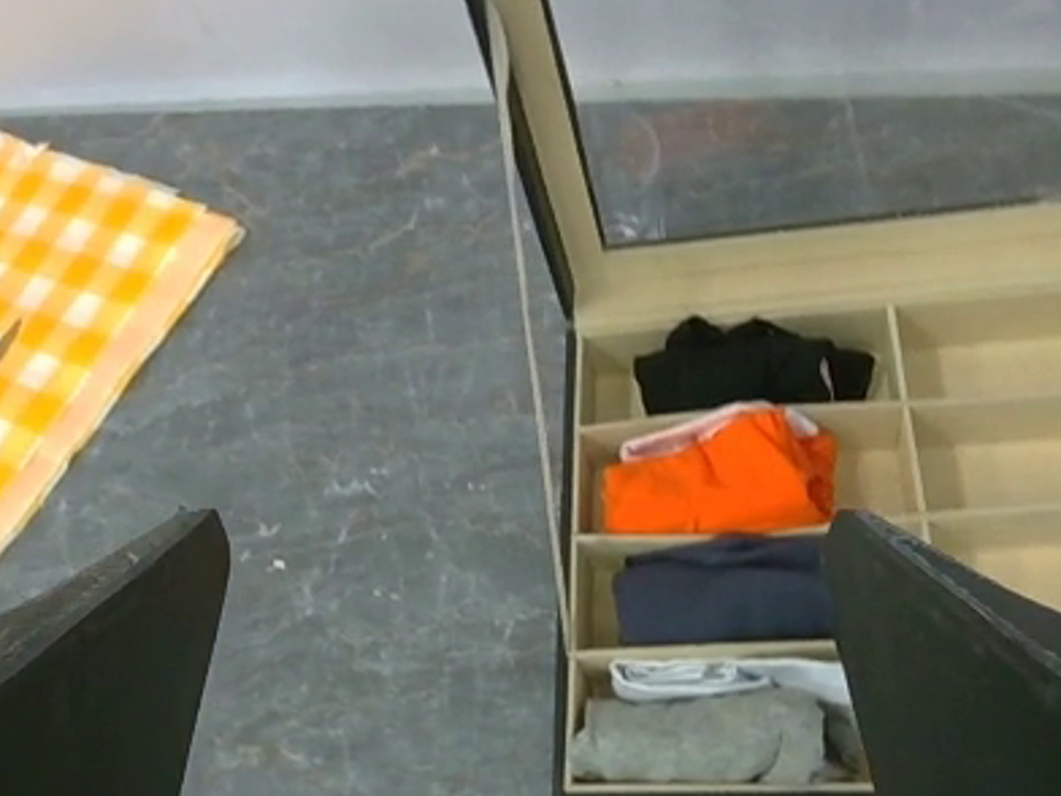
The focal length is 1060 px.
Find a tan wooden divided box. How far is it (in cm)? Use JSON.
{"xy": [927, 69], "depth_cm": 63.1}
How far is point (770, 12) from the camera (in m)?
0.625
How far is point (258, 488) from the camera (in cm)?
62.8
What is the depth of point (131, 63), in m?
0.825
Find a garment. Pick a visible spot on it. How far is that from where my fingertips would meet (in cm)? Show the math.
Where the fingertips would meet: pixel (525, 532), depth ≈ 14.9 cm
Garment: pixel (710, 366), depth ≈ 53.9 cm
Forward = object depth − fingertip depth = 53.9 − 14.9 = 39.0 cm
Right of the fingertips ≈ 8.9 cm
Down from the fingertips ≈ -3.0 cm
Straight-line distance = √(forward² + right² + down²) = √(39.0² + 8.9² + (-3.0)²) = 40.1 cm
